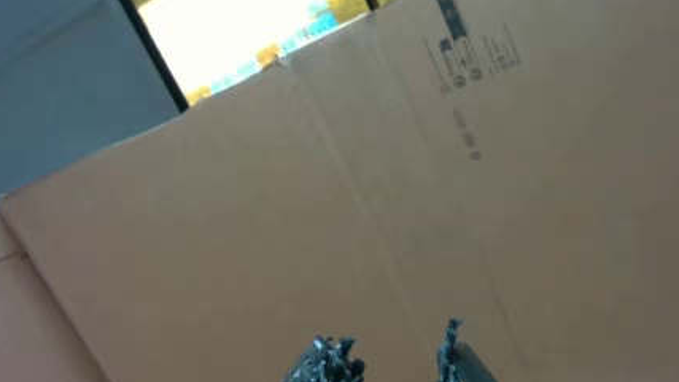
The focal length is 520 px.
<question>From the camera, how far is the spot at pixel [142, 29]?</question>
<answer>Looks like 284.8 centimetres.</answer>
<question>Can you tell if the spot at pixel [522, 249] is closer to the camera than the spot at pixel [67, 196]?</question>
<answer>yes</answer>
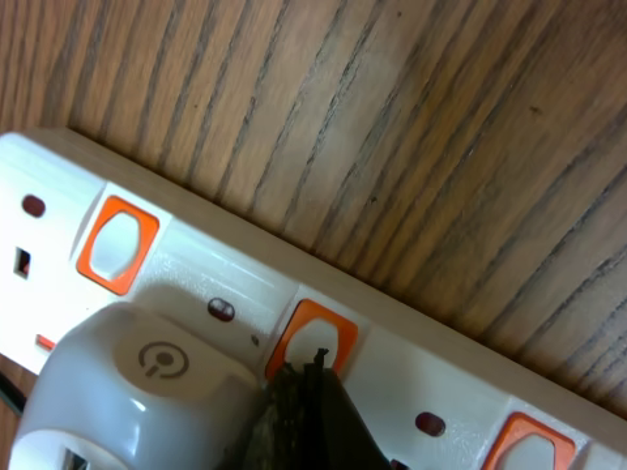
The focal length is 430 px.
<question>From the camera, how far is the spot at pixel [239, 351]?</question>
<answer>Looks like 9.8 centimetres.</answer>
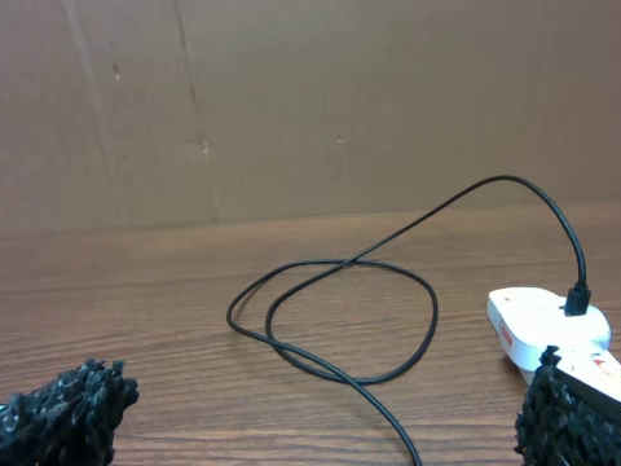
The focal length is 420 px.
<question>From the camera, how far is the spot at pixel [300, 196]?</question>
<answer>Looks like 62.0 centimetres.</answer>
